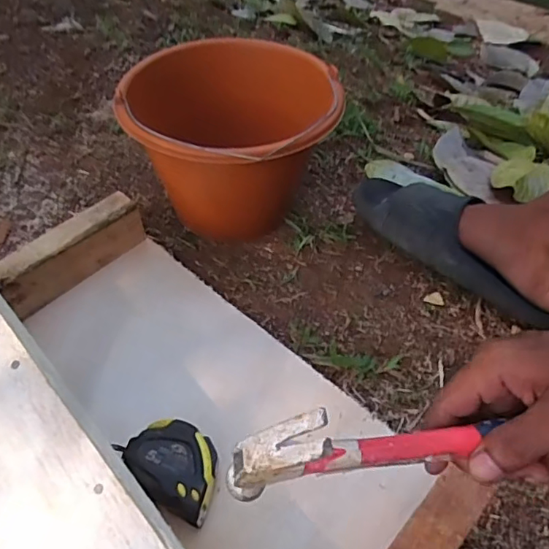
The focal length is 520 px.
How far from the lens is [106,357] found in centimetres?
54.5

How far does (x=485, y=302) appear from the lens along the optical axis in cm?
59.7

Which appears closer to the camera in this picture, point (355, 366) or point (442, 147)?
point (355, 366)

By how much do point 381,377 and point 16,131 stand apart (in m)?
0.690

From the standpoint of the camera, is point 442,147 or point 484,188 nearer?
point 484,188

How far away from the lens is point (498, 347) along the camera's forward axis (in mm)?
306

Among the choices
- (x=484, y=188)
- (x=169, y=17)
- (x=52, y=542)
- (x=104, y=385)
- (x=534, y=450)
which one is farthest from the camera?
(x=169, y=17)

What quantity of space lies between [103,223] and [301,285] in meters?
0.241

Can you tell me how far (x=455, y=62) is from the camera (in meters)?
1.849

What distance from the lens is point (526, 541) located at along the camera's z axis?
44.0 cm

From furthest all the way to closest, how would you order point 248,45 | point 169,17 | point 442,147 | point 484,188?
point 169,17 > point 442,147 > point 484,188 > point 248,45

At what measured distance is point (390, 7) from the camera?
2.205m

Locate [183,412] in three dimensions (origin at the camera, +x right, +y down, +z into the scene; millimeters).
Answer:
(-87, 132, 502)

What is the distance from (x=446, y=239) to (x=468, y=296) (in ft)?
0.243

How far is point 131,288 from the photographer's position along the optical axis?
60.5 centimetres

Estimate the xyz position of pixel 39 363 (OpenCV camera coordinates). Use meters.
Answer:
(-0.177, 0.067, 0.390)

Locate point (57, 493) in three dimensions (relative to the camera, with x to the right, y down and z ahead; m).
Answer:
(-0.140, 0.140, 0.335)

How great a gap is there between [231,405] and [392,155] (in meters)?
0.483

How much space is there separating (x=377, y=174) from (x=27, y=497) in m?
0.595

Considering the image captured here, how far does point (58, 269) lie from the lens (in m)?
0.574

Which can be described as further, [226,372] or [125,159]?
[125,159]

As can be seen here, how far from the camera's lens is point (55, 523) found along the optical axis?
32.5 centimetres

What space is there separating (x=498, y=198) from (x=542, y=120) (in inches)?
11.98
